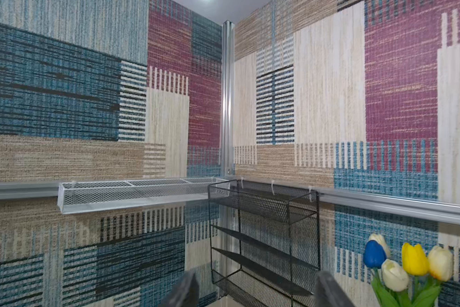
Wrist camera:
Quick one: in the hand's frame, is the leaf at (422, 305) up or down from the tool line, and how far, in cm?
In the end effector's frame, the vertical correction needed to align with the leaf at (422, 305) is 25 centimeters down.

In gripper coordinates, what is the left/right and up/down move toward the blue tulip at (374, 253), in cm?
In the end effector's frame, pointing the fingers straight at the blue tulip at (374, 253) calls for a shift of 20 centimeters to the right and 22 centimeters down.

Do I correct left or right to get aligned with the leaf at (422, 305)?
Easy: right.

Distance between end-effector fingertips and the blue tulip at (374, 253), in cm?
My estimate: 37 centimeters.

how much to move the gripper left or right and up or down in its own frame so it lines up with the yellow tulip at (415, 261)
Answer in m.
You'd move 0.25 meters to the right and 0.21 meters down.

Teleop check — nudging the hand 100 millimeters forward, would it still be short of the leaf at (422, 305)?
Yes.

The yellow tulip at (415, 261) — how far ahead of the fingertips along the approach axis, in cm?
About 19 centimeters, forward only.

